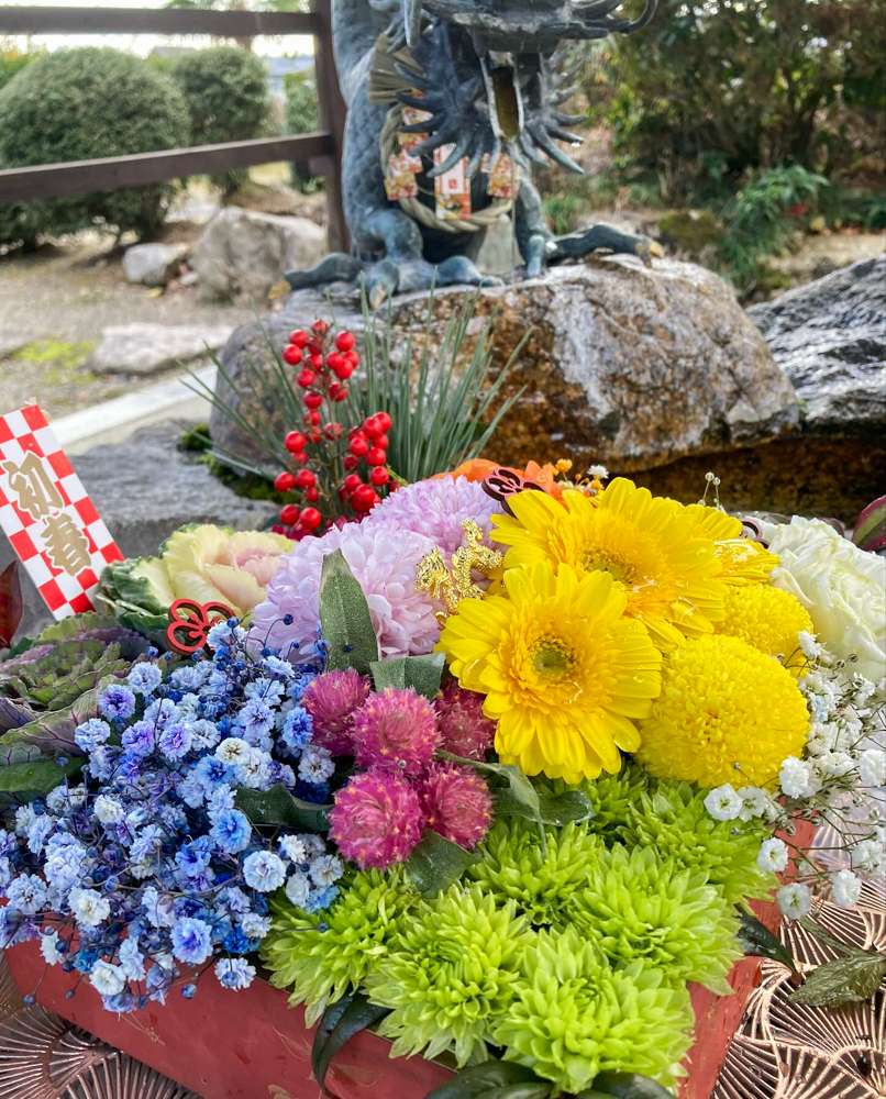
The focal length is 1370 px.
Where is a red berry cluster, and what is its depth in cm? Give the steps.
Position in the image: (329, 437)
Edges: (324, 321), (331, 523)
Size in pixels = √((331 - 324)² + (523 - 321)²) = 202 px
True size ≈ 12.0 cm
Distance = focal length × true size / size in pixels = 1370 × 12.0 / 202 = 81.4 cm
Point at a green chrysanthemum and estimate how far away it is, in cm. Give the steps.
Position in the image: (591, 1016)
Edges: (515, 998), (690, 1038)
Size in pixels = √((690 - 515)² + (1038 - 998)²) = 180 px
True size ≈ 6.2 cm
Distance = focal length × true size / size in pixels = 1370 × 6.2 / 180 = 47.2 cm
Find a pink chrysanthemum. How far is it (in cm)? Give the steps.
Position in the image: (376, 581)
Edges: (255, 610), (440, 603)
Size in pixels = √((440 - 255)² + (610 - 603)²) = 185 px
True size ≈ 7.8 cm
Distance = focal length × true size / size in pixels = 1370 × 7.8 / 185 = 57.8 cm
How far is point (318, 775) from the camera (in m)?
0.528
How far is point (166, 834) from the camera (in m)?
0.519
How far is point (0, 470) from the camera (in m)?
0.670
